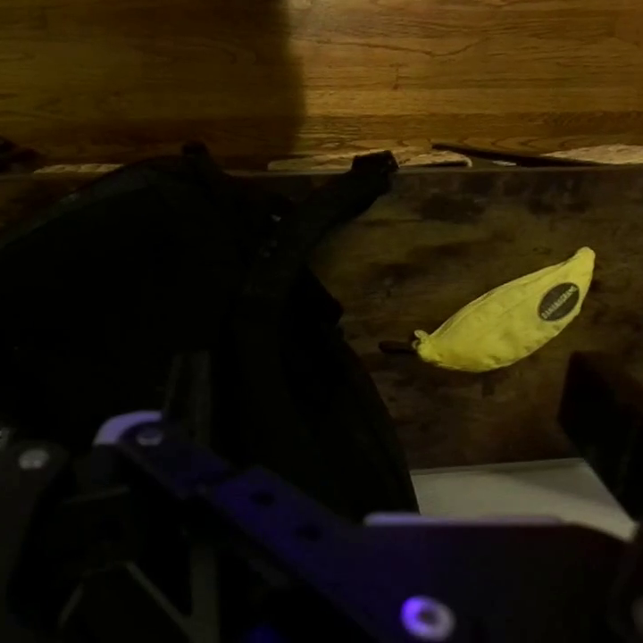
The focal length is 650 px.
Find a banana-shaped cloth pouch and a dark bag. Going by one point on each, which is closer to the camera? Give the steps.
Banana-shaped cloth pouch: at (514, 318), depth ≈ 68.4 cm
Dark bag: at (153, 278), depth ≈ 59.1 cm
Compare the depths: 59.1 < 68.4
Closer to the camera: dark bag
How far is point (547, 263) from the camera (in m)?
0.725
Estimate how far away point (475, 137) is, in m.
1.469
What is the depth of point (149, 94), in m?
1.352
